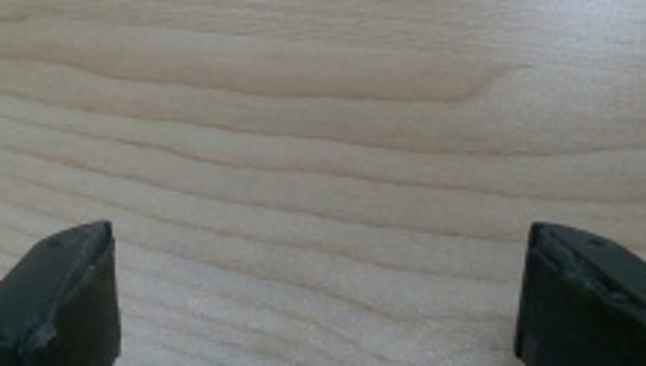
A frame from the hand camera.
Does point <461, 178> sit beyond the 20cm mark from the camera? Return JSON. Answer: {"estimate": false}
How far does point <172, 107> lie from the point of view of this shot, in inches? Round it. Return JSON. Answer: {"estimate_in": 6}
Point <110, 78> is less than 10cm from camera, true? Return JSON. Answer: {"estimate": false}
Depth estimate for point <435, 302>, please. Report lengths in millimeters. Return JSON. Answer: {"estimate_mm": 118}
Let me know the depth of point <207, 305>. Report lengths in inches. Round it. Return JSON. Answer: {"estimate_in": 5}
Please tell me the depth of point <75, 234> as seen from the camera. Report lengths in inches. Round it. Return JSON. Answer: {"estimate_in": 4}
